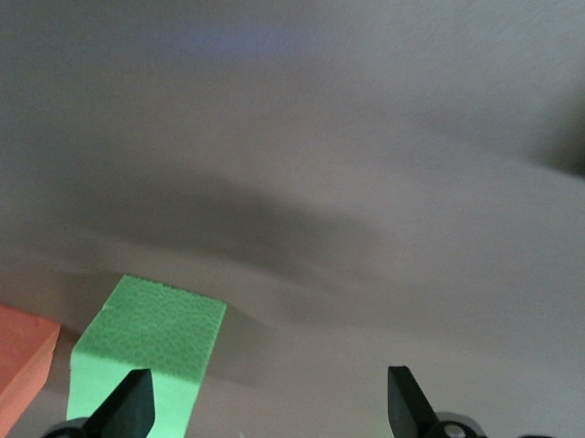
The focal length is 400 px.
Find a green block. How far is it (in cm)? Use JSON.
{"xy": [158, 327], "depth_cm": 19.9}
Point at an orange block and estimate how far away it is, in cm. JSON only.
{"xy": [9, 342], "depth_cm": 23.4}
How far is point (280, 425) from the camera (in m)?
0.300
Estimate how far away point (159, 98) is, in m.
0.172
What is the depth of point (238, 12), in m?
0.152
